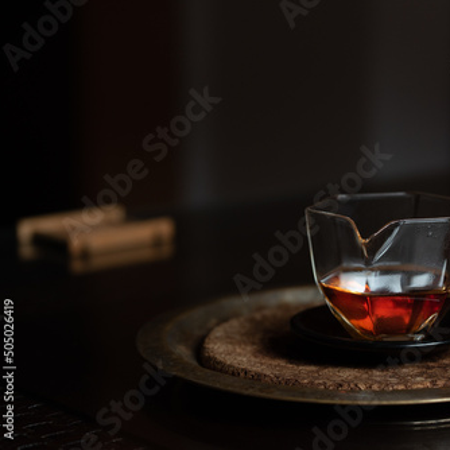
Query: Is the woven round coaster nearer the camera than the blurred bamboo object at column 112, row 237, or is it the reverse?
Result: The nearer to the camera, of the woven round coaster and the blurred bamboo object at column 112, row 237, is the woven round coaster.
Query: From the camera, how far is the glass tea cup at column 390, row 260? Measure in cm.
Result: The camera sees the glass tea cup at column 390, row 260 at a depth of 65 cm.
